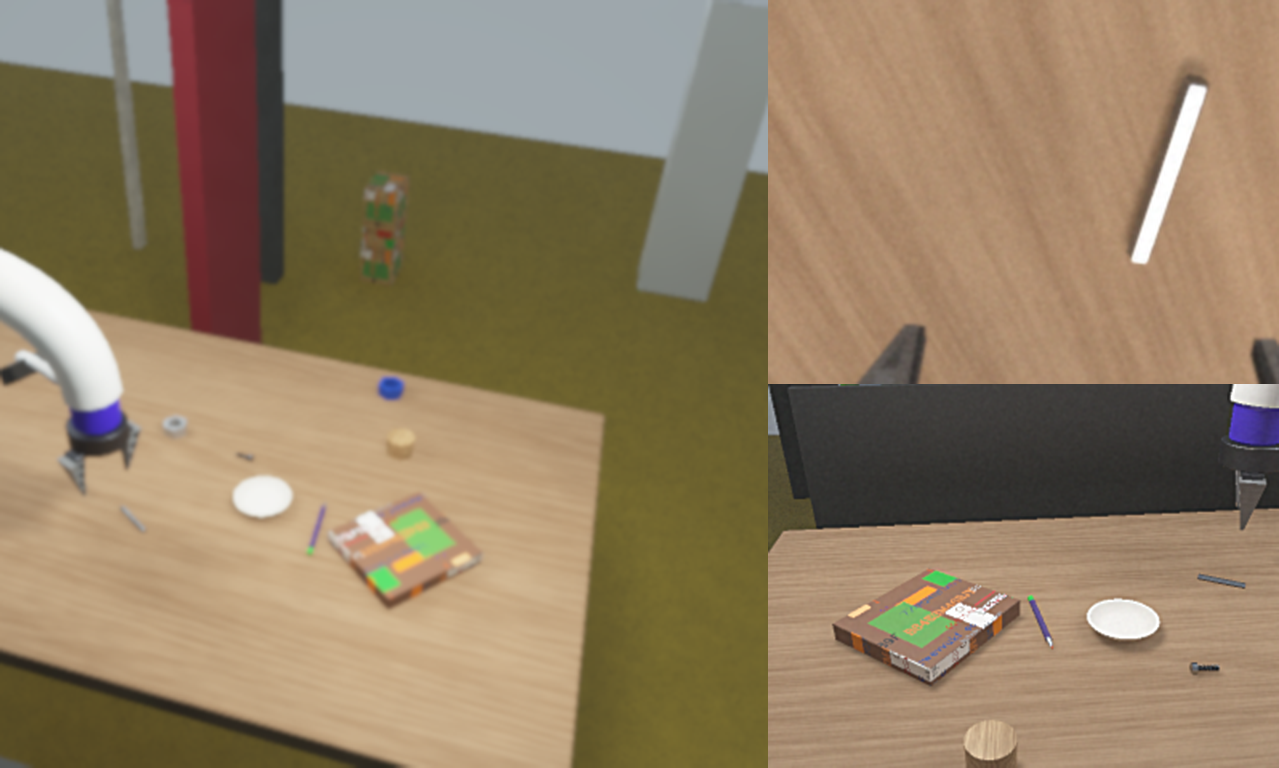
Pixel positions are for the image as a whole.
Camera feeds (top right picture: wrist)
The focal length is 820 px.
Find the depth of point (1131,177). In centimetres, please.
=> 23 cm
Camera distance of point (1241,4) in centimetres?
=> 20 cm
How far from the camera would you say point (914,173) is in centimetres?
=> 23 cm
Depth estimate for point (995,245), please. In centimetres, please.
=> 24 cm
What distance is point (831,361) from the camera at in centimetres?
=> 27 cm
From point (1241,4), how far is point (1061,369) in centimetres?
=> 13 cm
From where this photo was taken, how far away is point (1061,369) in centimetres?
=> 27 cm
